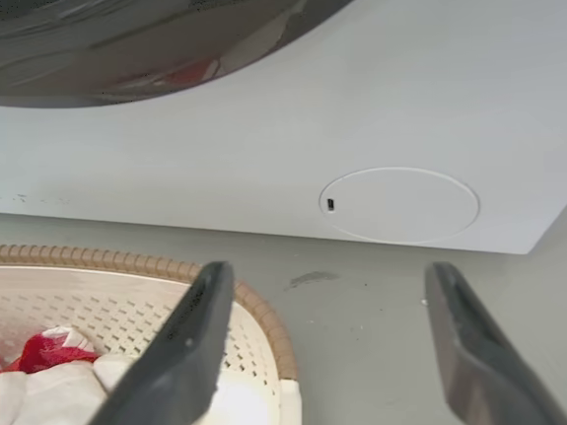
The z-distance from the camera to the spot at pixel (547, 83) is 23.8 centimetres.
The distance from the camera to the spot at pixel (229, 62) comes out to 21.4 centimetres.
The z-distance from the camera to the spot at pixel (448, 122) is 27.4 centimetres.
Measured from the camera, the spot at pixel (403, 357) is 38.7 centimetres away.
Seen from the camera, the spot at pixel (42, 407) lies at a depth of 34.5 centimetres.
Seen from the camera, the spot at pixel (389, 415) lies at a depth of 36.4 centimetres.
